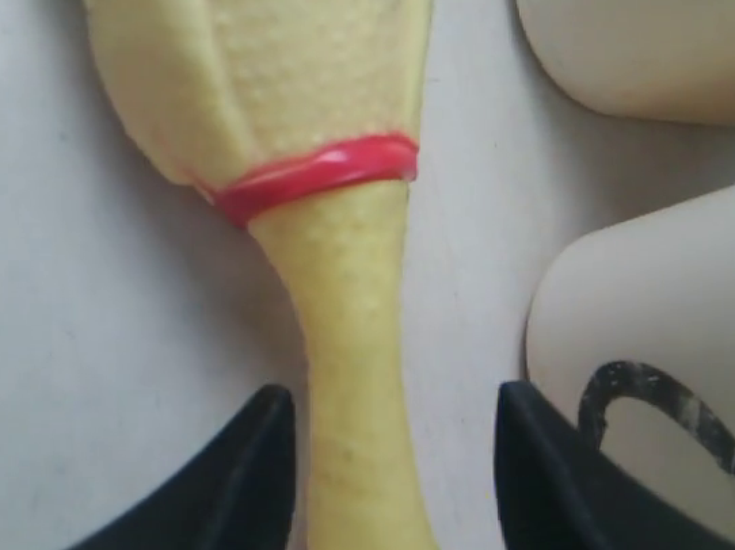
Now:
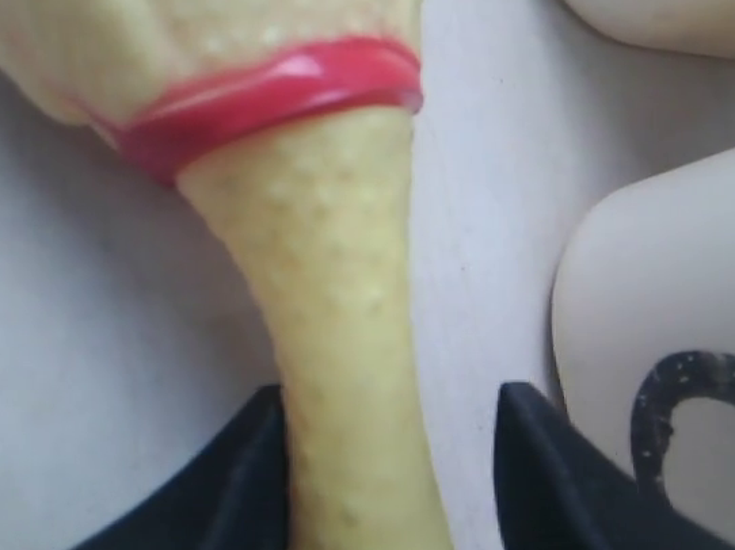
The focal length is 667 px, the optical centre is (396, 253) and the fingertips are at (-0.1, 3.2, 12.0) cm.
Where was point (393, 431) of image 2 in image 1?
[380, 401]
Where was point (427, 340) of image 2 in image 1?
[424, 348]
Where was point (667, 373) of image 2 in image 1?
[603, 378]
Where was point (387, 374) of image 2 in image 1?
[377, 361]
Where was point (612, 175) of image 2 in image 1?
[586, 221]
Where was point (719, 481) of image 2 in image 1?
[638, 462]
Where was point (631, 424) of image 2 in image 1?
[578, 419]
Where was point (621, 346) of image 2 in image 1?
[573, 357]
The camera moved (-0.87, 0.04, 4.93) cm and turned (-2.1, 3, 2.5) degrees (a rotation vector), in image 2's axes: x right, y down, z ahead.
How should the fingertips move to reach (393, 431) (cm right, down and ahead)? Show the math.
In image 1: (380, 401)
Lens distortion: small
Corrected for the turn = (380, 401) rotated by (2.1, -3, -2.5) degrees = (351, 377)
Shift in y = 377 − 431 = -54 px
Pixels from centre = 377 − 253 = 124 px
Depth = (focal length × move down − pixels from centre × move ahead) / shift = (667 × 0.04 − 124 × 4.93) / (-54) = (26.68 − 611.32) / (-54) = -584.64 / (-54) = 10.8 cm
Right of the camera = (x − centre x) × depth / focal length = (393 − 396) × 10.8 / 667 = 0.0 cm
Down from the camera = (y − centre y) × depth / focal length = (431 − 253) × 10.8 / 667 = 2.9 cm
From the fingertips = (right, down, depth) − fingertips = (0.0, 2.9, 10.8) − (-0.1, 3.2, 12.0) = (0.1, -0.3, -1.2) cm
If I closed now, would that point be between the fingertips? yes
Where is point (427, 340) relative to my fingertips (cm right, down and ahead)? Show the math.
In image 1: (424, 348)
Lens distortion: small
Corrected for the turn = (424, 348) rotated by (2.1, -3, -2.5) degrees = (393, 323)
Shift in x = 393 − 427 = -34 px
Pixels from centre = 393 − 396 = -3 px
Depth = (focal length × move right − pixels from centre × move ahead) / shift = (667 × (-0.87) − (-3) × 4.93) / (-34) = (-580.29 − (-14.79)) / (-34) = -565.5 / (-34) = 16.6 cm
Right of the camera = (x − centre x) × depth / focal length = (427 − 396) × 16.6 / 667 = 0.8 cm
Down from the camera = (y − centre y) × depth / focal length = (340 − 253) × 16.6 / 667 = 2.2 cm
From the fingertips = (right, down, depth) − fingertips = (0.8, 2.2, 16.6) − (-0.1, 3.2, 12.0) = (0.9, -1.0, 4.6) cm
If I closed now, would that point be between the fingertips? no
